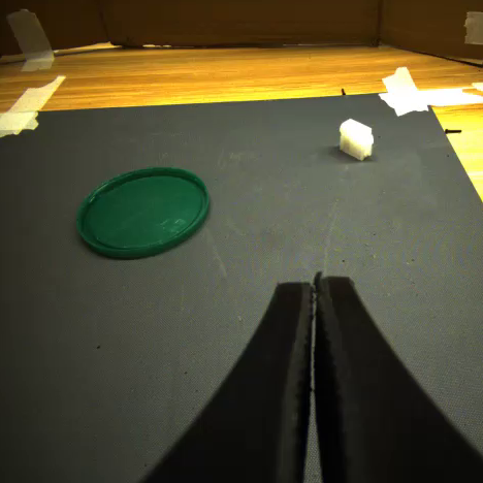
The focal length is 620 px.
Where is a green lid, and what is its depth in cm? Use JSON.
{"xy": [148, 210], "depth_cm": 38.3}
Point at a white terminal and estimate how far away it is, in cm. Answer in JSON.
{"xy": [356, 139], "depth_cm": 41.9}
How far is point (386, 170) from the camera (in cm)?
39.6
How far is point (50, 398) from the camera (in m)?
0.29
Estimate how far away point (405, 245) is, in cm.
34.9
